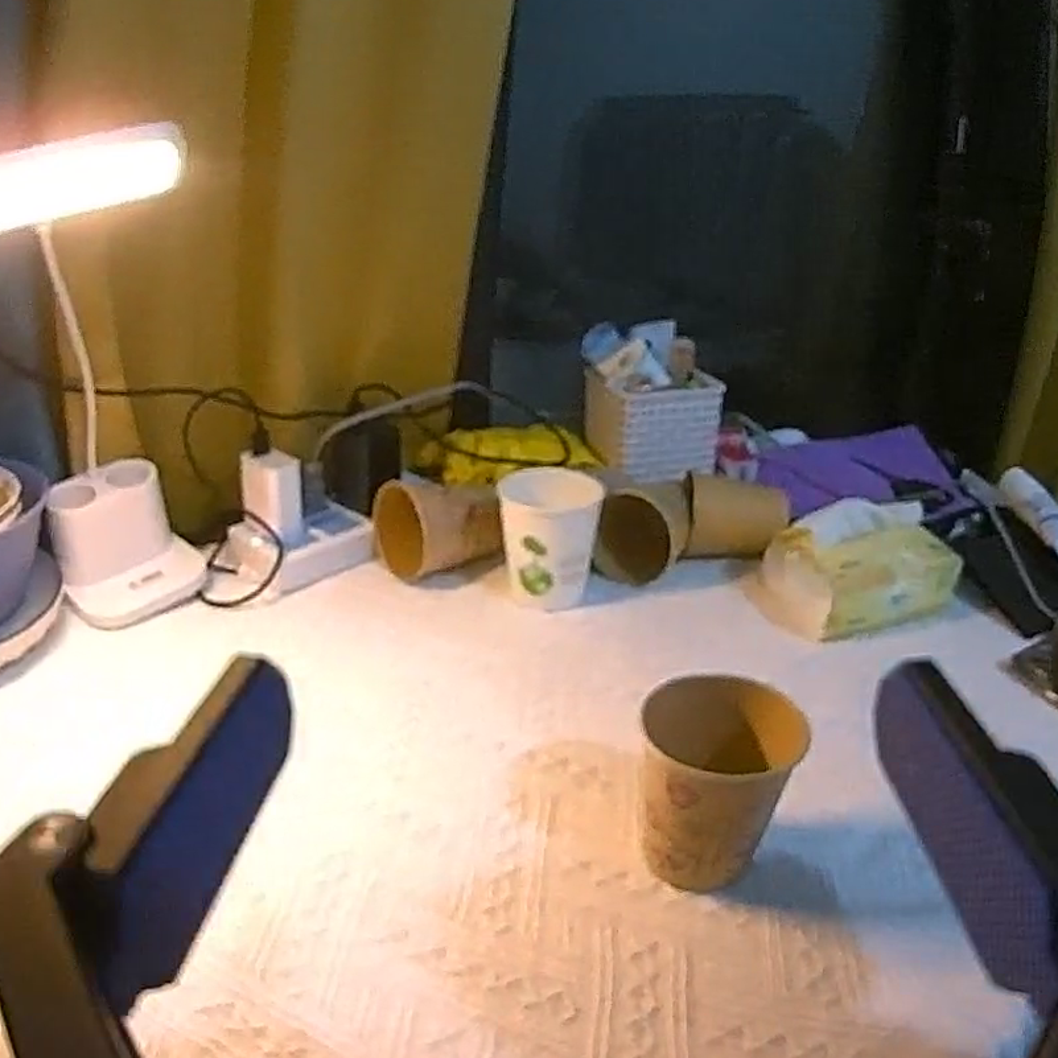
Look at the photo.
From this photo, how wide is the white paper cup at column 550, row 509? No need to be exact.
=> roughly 6 cm
What's the depth of the desk lamp in this frame? No need to be exact.
=> roughly 50 cm
I need to know which is nearer the camera, the brown paper cup at column 725, row 741 or the white paper cup at column 550, row 509.
=> the brown paper cup
The length of the white paper cup at column 550, row 509 is what? No need to be exact.
=> roughly 10 cm
